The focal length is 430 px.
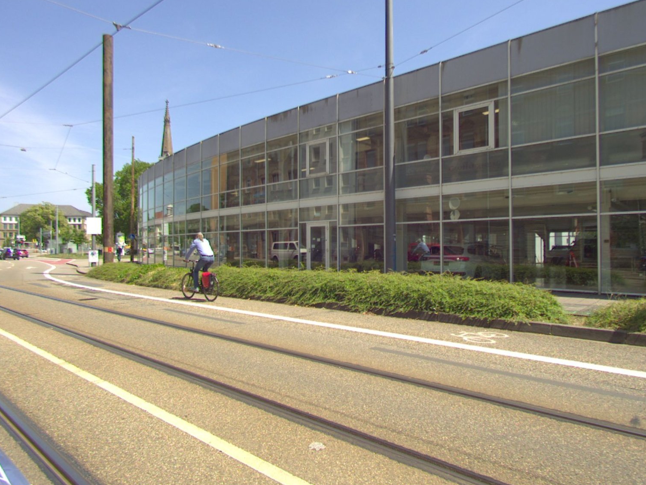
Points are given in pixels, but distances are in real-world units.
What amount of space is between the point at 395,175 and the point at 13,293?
13411 millimetres

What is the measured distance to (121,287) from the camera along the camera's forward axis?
17.2 metres

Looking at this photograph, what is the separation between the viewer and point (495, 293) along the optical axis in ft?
26.1

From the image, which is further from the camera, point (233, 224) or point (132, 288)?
point (233, 224)

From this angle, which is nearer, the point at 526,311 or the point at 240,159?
the point at 526,311

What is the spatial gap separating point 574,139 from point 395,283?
6.31m

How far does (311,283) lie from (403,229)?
599 centimetres

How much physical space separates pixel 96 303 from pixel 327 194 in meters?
8.87

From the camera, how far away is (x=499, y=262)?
15.9m

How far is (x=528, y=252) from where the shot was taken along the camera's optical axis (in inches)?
1476

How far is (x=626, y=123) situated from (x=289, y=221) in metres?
13.3

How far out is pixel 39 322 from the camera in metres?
8.73

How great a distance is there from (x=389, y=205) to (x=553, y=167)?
16.3 ft

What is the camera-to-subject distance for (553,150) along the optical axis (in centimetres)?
1146

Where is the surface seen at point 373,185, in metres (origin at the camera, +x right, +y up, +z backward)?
(1.81, 2.00, -15.37)

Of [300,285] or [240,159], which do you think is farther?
[240,159]

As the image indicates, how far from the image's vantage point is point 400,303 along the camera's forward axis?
29.4ft

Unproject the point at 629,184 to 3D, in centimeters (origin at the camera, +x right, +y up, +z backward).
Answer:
(796, 147, -1099)

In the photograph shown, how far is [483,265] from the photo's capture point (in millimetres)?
14482

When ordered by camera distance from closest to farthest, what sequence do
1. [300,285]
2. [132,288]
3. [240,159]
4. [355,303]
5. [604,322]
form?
[604,322]
[355,303]
[300,285]
[132,288]
[240,159]

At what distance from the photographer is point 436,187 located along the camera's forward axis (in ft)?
45.0

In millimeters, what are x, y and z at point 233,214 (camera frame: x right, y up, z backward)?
(-4398, 1328, -21242)

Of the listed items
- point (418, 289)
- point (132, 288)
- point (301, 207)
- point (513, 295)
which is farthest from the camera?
point (301, 207)
